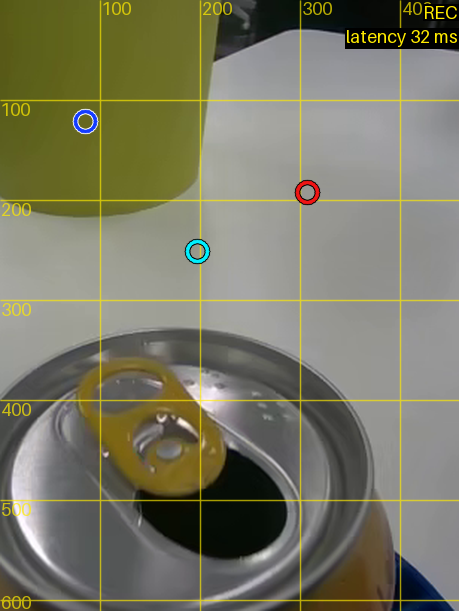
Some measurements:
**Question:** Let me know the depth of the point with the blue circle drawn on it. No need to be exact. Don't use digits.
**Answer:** thirty-five centimetres

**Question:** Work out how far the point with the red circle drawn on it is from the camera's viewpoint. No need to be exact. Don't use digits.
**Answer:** forty-four centimetres

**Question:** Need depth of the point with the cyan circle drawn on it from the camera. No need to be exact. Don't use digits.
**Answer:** thirty-seven centimetres

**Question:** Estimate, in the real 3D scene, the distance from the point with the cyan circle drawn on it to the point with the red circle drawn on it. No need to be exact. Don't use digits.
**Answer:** twelve centimetres

